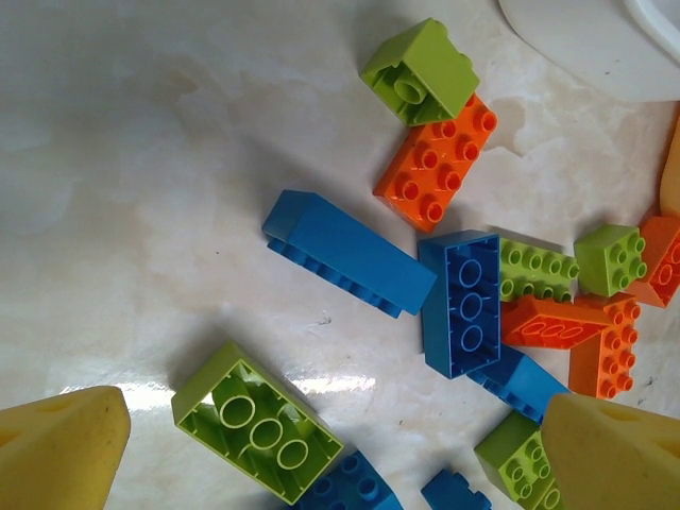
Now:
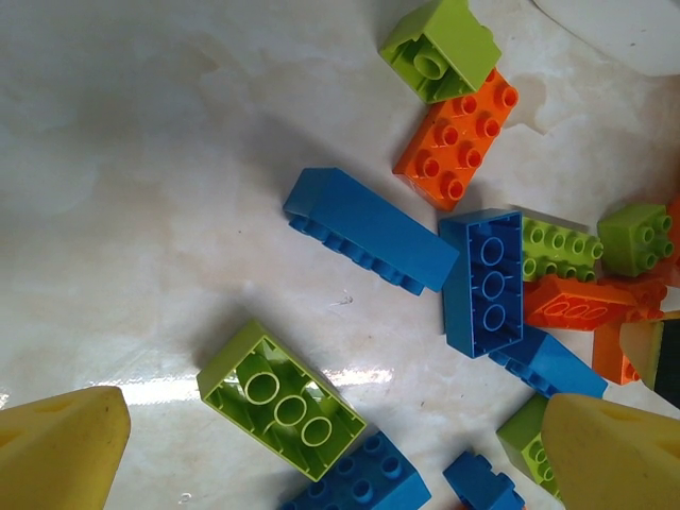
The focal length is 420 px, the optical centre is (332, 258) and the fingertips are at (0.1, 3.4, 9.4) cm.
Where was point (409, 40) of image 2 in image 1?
[389, 66]
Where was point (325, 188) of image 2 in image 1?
[303, 213]
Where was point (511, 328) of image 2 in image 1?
[489, 348]
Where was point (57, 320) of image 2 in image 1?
[27, 342]
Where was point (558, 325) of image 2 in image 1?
[535, 344]
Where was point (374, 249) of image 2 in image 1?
[352, 273]
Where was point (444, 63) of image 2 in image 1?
[423, 89]
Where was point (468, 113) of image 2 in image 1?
[447, 136]
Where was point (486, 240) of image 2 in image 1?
[464, 262]
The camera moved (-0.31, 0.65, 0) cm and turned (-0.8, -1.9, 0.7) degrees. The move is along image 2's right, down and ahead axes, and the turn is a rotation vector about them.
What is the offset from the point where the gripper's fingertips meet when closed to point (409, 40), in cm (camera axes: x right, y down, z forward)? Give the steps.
Same point in image 1: (389, 66)
Lens distortion: small
Corrected for the turn = (389, 66) rotated by (0.8, 1.9, -0.7) degrees = (401, 57)
Disparity in y = 57 - 40 = 17 px
Pixels from centre = 57 - 258 = -201 px
Depth = (focal length × move down - pixels from centre × move ahead) / disparity = (420 × 0.65 - (-201) × 0) / 17 = (273 - 0) / 17 = 273 / 17 = 16.1 cm
Right of the camera = (x - centre x) × depth / focal length = (409 - 332) × 16.1 / 420 = 3.0 cm
Down from the camera = (y - centre y) × depth / focal length = (40 - 258) × 16.1 / 420 = -8.4 cm
From the fingertips = (right, down, depth) - fingertips = (3.0, -8.4, 16.1) - (0.1, 3.4, 9.4) = (2.9, -11.8, 6.7) cm
Between the fingers? no
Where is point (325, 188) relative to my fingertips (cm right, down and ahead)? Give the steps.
Same point in image 1: (303, 213)
Lens distortion: small
Corrected for the turn = (303, 213) rotated by (0.8, 1.9, -0.7) degrees = (316, 207)
Disparity in y = 207 - 188 = 19 px
Pixels from centre = 207 - 258 = -51 px
Depth = (focal length × move down - pixels from centre × move ahead) / disparity = (420 × 0.65 - (-51) × 0) / 19 = (273 - 0) / 19 = 273 / 19 = 14.4 cm
Right of the camera = (x - centre x) × depth / focal length = (325 - 332) × 14.4 / 420 = -0.2 cm
Down from the camera = (y - centre y) × depth / focal length = (188 - 258) × 14.4 / 420 = -2.4 cm
From the fingertips = (right, down, depth) - fingertips = (-0.2, -2.4, 14.4) - (0.1, 3.4, 9.4) = (-0.3, -5.8, 5.0) cm
Between the fingers? no
